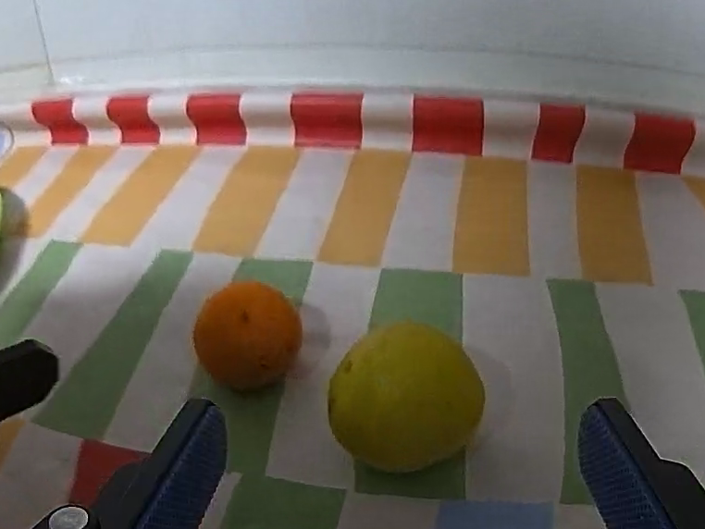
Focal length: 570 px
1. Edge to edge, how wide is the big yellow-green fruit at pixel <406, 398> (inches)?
Best guess: 1.9 inches.
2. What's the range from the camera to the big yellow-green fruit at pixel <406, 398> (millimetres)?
Around 165 millimetres.
